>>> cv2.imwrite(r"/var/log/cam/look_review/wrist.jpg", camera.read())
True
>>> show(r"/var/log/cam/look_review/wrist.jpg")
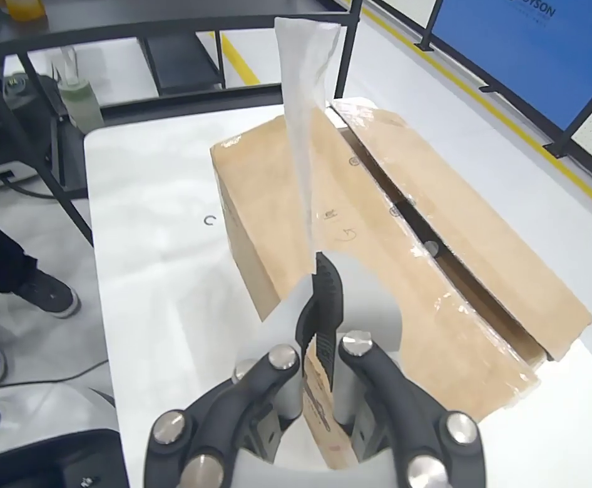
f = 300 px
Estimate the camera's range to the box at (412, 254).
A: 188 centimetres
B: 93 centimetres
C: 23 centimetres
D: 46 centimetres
C: 23 centimetres
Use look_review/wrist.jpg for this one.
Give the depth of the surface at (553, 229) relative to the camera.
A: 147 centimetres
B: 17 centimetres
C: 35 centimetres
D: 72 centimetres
A: 147 centimetres
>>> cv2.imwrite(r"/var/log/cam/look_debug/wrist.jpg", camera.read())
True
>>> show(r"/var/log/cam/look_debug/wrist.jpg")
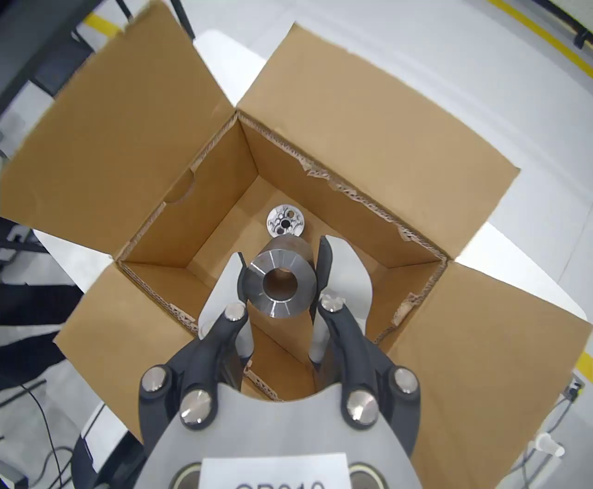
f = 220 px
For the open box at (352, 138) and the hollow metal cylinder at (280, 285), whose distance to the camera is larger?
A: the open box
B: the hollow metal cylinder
A: the open box
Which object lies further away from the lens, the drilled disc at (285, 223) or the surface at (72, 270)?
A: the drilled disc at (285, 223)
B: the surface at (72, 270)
B: the surface at (72, 270)
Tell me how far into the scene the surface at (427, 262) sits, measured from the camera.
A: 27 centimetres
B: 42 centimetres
A: 27 centimetres
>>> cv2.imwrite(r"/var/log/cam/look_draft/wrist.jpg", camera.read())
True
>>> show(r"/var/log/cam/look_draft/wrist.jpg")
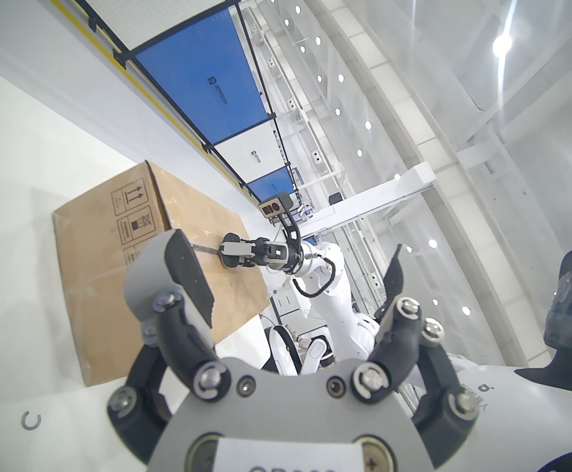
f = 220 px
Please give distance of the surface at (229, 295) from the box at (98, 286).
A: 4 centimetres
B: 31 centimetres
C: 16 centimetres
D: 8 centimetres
C: 16 centimetres
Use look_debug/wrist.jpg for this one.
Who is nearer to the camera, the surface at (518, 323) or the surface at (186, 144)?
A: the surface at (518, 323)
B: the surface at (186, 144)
A: the surface at (518, 323)
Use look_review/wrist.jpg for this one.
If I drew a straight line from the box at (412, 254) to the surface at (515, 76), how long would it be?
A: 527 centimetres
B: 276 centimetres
B: 276 centimetres
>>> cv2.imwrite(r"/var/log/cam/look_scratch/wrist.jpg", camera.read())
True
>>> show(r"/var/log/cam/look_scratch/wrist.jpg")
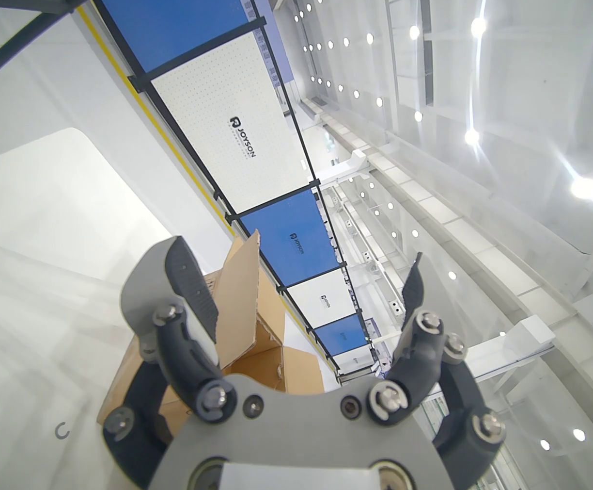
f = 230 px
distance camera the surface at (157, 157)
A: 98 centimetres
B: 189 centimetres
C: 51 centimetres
B: 189 centimetres
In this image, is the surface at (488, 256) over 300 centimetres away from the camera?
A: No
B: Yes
B: Yes
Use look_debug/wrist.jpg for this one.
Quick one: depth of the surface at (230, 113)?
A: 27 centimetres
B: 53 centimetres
A: 27 centimetres
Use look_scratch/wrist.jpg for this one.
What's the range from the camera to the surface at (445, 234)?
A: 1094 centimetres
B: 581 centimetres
B: 581 centimetres
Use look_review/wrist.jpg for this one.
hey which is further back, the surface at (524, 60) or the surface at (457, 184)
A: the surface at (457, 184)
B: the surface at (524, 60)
B: the surface at (524, 60)
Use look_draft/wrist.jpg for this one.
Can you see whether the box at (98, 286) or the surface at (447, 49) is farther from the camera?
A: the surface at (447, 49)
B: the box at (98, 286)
A: the surface at (447, 49)
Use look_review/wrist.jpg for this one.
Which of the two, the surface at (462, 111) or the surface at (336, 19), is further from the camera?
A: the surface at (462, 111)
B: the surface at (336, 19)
A: the surface at (462, 111)
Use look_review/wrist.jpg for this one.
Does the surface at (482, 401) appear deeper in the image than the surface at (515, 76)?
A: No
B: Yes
A: No
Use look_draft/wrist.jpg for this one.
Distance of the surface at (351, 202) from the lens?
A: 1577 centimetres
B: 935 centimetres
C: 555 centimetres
C: 555 centimetres
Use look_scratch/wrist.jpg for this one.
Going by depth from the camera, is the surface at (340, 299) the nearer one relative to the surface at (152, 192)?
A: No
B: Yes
A: No
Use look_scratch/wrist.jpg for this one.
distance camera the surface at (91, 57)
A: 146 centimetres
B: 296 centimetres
A: 146 centimetres
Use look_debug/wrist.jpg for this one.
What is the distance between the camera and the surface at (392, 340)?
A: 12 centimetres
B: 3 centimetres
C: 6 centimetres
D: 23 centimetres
D: 23 centimetres
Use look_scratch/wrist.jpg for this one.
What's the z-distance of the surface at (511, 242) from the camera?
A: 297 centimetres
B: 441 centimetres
B: 441 centimetres
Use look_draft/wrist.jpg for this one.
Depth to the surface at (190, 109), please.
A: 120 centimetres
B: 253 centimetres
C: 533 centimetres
B: 253 centimetres
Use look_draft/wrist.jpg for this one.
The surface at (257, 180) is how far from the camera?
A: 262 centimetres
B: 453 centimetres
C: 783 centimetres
B: 453 centimetres
